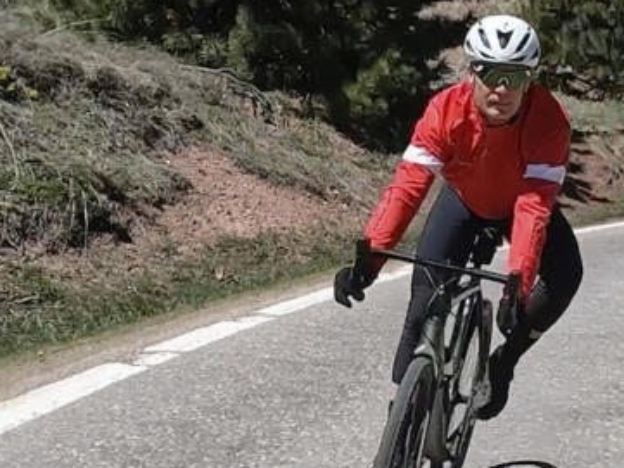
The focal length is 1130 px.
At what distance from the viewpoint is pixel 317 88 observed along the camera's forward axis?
16.5 metres

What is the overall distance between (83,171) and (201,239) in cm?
139

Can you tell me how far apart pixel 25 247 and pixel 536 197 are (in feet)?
21.8

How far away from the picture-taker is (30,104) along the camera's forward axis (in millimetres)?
11810

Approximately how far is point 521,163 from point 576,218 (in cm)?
1252

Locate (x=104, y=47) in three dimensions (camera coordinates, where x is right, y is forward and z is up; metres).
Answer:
(-2.46, 14.28, 2.27)

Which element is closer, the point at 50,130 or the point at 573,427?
the point at 573,427

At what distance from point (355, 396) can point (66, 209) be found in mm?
4753

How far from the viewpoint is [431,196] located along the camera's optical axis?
52.2 feet

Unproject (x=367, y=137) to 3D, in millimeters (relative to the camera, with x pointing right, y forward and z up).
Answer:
(810, 16513, 1409)

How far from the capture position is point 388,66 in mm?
15886

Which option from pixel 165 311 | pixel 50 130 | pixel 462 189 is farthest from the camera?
pixel 50 130

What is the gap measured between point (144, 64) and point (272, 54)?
2.36 meters

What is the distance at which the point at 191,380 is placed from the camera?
270 inches

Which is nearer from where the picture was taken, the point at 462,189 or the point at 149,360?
the point at 462,189

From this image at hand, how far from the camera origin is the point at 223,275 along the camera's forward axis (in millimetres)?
11089

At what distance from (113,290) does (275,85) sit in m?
6.98

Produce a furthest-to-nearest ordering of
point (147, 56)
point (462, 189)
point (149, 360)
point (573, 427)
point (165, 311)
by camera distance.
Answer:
point (147, 56) → point (165, 311) → point (149, 360) → point (573, 427) → point (462, 189)

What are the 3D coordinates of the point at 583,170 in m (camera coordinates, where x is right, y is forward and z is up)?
(4.55, 18.63, 1.07)

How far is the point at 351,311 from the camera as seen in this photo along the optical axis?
9.02 meters

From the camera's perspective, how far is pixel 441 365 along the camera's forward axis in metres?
4.04

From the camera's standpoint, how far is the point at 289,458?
5.41 metres
